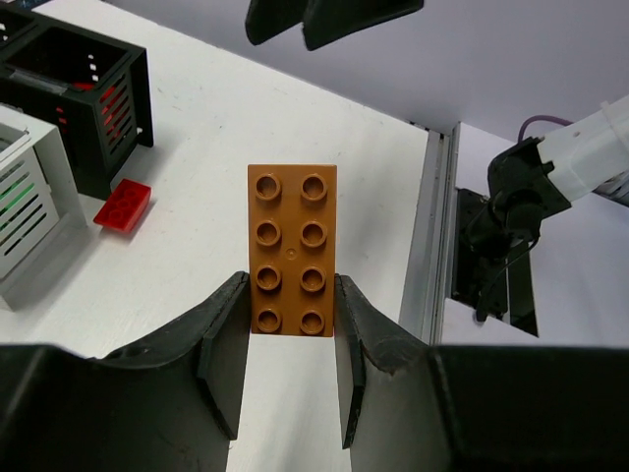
- The black container at (49,84) is the target. Does the orange lego at (291,197) need to go farther from the camera or closer to it to reach it? Answer with one word.
- farther
- Is the black container at (49,84) sitting left or right of the orange lego at (291,197) in the photo?
- left
- For moving the black container at (49,84) to the orange lego at (291,197), state the direction in the image: up or down.
- down
- Estimate the width of the orange lego at (291,197): is it below 10 mm? (Y/N)
- N
